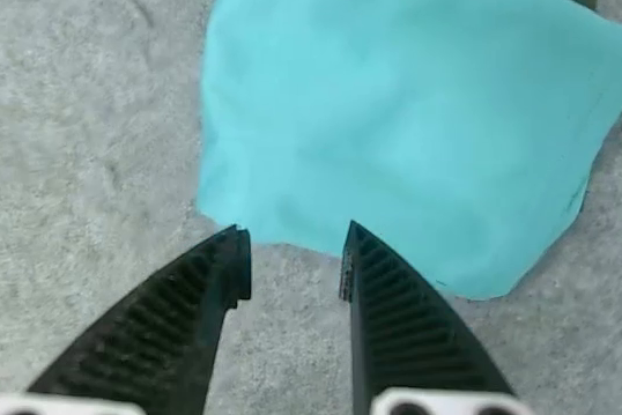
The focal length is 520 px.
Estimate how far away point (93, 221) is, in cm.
27.1
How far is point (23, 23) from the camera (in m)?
0.257
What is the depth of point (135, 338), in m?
0.094
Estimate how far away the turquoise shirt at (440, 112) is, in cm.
23.0
